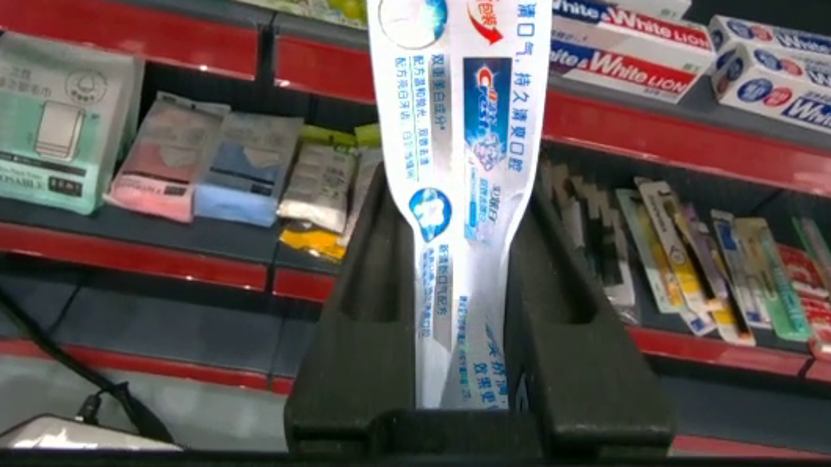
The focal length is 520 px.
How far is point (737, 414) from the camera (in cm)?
111.3
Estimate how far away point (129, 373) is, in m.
1.057
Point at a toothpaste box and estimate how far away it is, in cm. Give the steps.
Location: (631, 52)
Edges: (620, 89), (637, 13)
Span in pixels = √((637 − 620)² + (89 − 13)²) = 78 px
True span ≈ 6.2 cm
Distance from the camera = focal length × true span ÷ span in pixels = 520 × 6.2 ÷ 78 = 41.3 cm
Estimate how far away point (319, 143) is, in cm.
86.4
